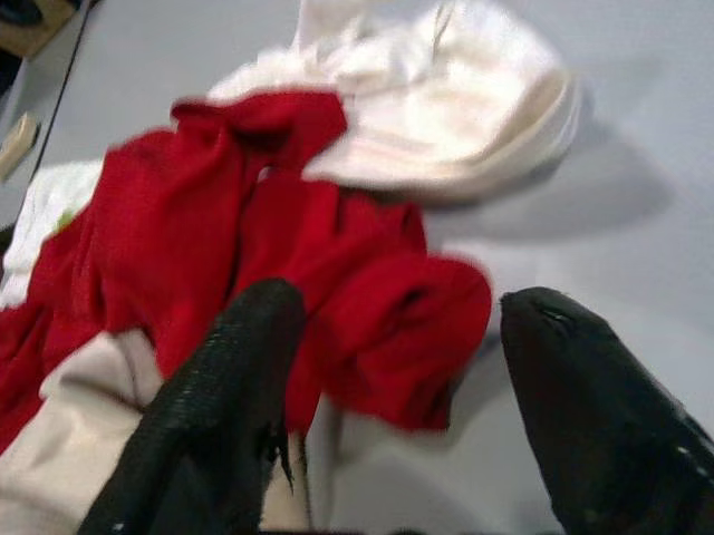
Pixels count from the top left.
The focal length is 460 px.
### distance from camera to point (636, 370)?
[A] 6.7 centimeters [B] 10.6 centimeters
[A] 6.7 centimeters

### Is point (208, 338) farther from the camera than point (308, 203)?
[A] No [B] Yes
[A] No

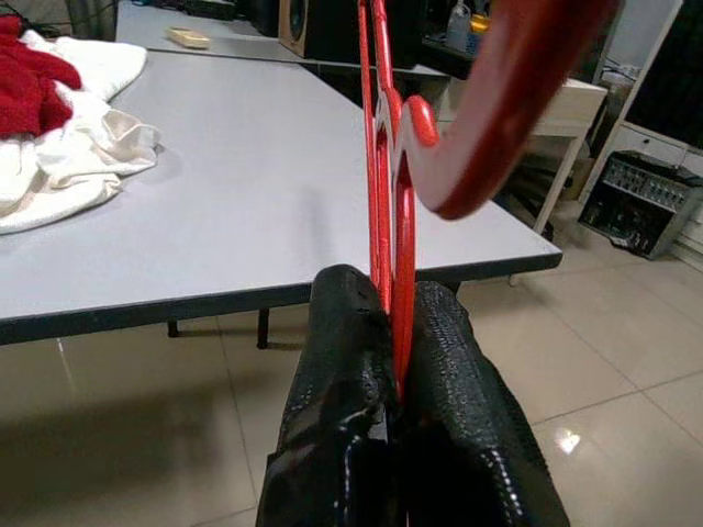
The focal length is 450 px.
### distance from camera to point (143, 93)?
[A] 85.2 centimeters [B] 55.8 centimeters
[B] 55.8 centimeters

### Is point (308, 33) farther from the camera than point (124, 157)?
[A] No [B] Yes
[B] Yes

